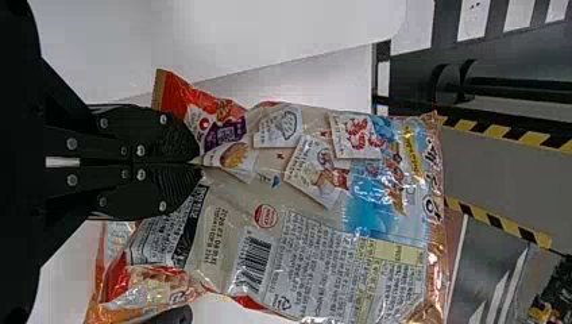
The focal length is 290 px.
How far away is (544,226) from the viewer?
1755 mm

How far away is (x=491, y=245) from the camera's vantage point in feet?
13.574

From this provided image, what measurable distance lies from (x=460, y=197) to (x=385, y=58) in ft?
3.993

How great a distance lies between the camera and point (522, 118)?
106.3 cm

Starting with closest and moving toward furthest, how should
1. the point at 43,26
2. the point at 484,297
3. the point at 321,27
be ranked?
the point at 43,26, the point at 321,27, the point at 484,297

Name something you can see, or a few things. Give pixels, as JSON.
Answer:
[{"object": "barcode", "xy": [254, 263]}]

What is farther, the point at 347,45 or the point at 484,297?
the point at 484,297

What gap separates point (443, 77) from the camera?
6.412 ft

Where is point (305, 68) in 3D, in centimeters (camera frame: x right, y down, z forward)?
(2.1, -12.9, 40.9)

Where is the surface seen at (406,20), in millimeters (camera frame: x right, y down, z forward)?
(643, -774, 1611)

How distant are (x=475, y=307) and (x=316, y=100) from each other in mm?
5789

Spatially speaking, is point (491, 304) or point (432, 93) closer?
point (432, 93)

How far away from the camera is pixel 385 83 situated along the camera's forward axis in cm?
164.9

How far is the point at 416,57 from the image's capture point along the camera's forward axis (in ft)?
5.794

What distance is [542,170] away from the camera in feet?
5.569

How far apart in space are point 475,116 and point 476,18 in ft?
4.364

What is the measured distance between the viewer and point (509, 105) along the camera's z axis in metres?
2.307

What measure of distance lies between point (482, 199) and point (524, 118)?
1.134 meters
